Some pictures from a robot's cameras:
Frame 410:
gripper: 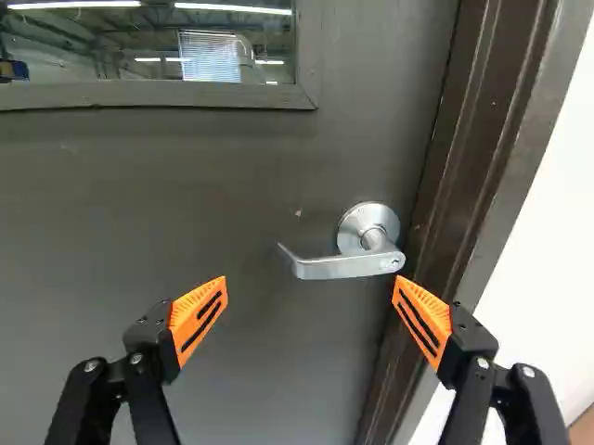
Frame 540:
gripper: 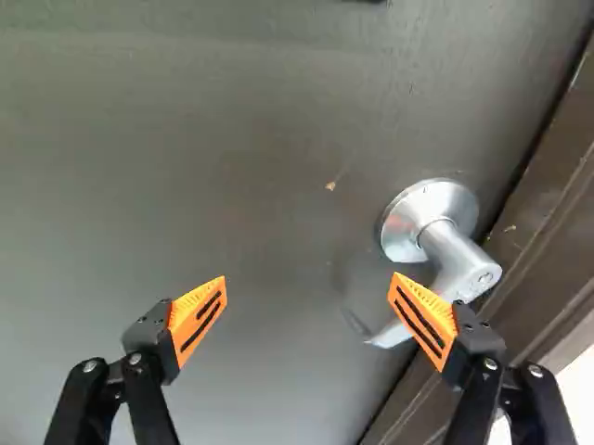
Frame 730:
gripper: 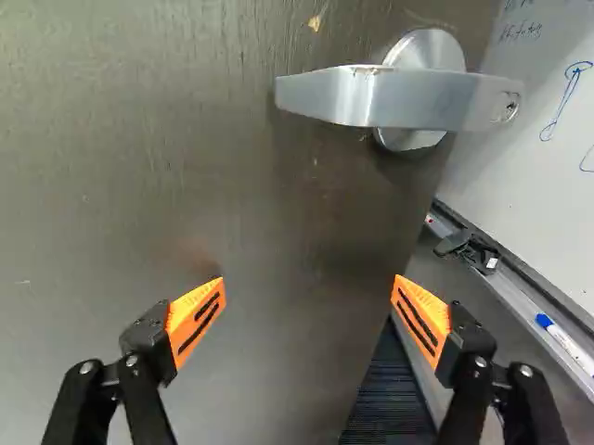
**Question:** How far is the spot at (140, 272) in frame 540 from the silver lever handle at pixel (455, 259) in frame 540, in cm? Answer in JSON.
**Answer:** {"value_cm": 26.0}

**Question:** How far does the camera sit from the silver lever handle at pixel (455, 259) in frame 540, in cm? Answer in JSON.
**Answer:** {"value_cm": 15.3}

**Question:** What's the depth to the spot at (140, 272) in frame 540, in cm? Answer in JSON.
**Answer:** {"value_cm": 20.3}

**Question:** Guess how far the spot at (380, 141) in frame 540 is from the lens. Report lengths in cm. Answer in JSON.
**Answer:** {"value_cm": 15.9}

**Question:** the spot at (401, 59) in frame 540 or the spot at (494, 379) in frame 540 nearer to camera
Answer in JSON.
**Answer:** {"value": "spot at (494, 379) in frame 540"}

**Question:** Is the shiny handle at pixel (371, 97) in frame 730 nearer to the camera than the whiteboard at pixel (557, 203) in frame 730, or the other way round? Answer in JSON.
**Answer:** {"value": "shiny handle"}

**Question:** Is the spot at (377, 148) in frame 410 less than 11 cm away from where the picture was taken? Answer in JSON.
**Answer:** {"value": false}

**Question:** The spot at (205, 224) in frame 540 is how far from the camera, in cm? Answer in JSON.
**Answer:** {"value_cm": 18.5}

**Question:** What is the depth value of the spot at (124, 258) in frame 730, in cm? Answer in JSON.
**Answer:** {"value_cm": 14.2}

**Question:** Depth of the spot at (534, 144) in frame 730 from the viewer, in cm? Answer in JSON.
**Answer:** {"value_cm": 47.2}

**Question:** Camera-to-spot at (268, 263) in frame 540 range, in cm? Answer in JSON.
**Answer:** {"value_cm": 20.9}

